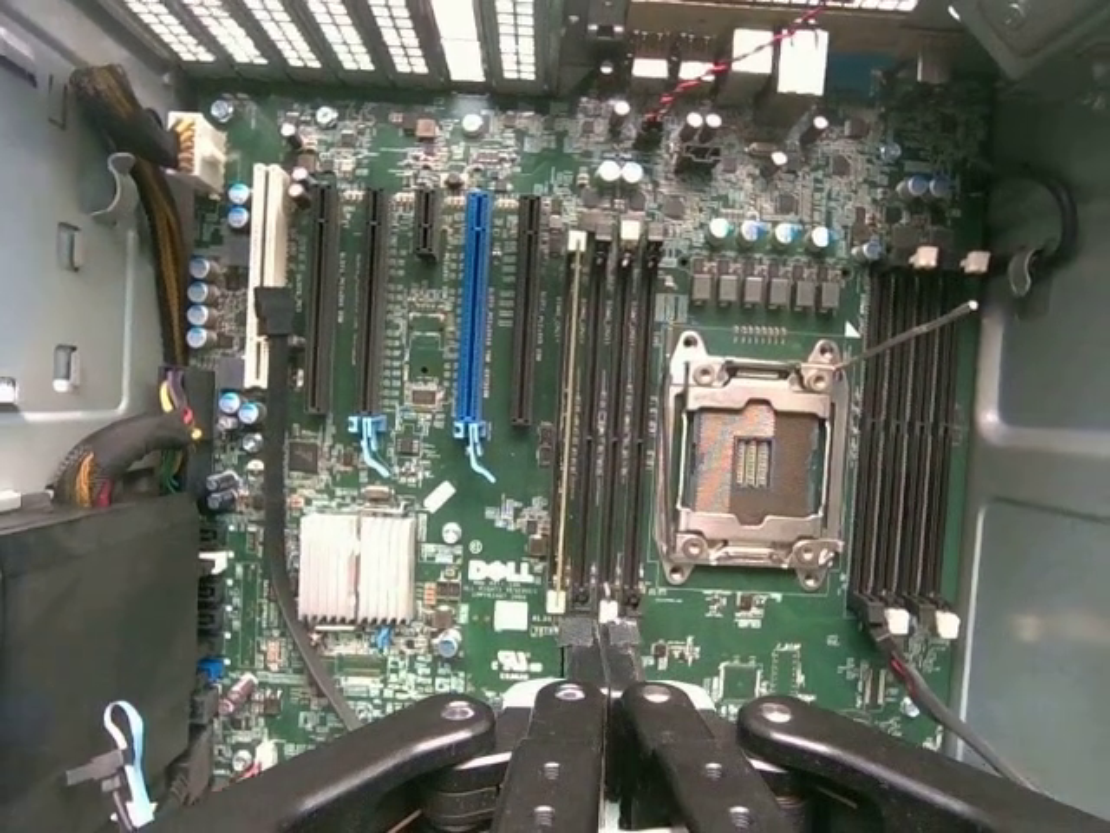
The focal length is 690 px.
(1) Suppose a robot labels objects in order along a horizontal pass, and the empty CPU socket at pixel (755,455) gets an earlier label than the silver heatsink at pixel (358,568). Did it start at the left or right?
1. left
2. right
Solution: 2
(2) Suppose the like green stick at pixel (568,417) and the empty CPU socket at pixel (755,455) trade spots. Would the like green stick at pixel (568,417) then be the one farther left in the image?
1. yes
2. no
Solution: 2
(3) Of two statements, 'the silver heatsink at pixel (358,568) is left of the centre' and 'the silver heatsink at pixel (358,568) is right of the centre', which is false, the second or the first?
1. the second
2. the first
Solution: 1
